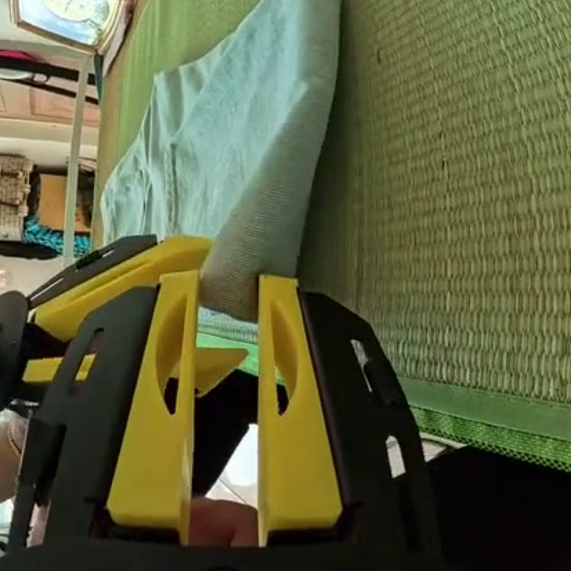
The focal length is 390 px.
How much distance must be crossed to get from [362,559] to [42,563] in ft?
0.155

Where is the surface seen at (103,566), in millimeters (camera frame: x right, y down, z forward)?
(-24, 40, 42)

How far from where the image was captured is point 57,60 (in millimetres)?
1082

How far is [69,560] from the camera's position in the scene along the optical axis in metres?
0.042

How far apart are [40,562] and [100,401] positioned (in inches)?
1.38

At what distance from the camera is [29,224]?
1984 mm

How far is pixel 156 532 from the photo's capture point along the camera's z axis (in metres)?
0.055

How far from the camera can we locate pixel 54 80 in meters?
1.116

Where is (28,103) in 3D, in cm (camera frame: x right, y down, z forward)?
(-119.5, -88.9, 146.4)

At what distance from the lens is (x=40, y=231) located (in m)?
2.049

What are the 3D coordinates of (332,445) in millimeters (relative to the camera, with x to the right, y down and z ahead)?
(10, 31, 72)

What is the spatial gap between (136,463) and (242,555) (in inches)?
1.05

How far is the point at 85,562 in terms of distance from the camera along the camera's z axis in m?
0.042

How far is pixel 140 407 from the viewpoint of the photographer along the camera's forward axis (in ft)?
0.235

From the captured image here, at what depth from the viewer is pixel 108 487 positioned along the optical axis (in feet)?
0.190
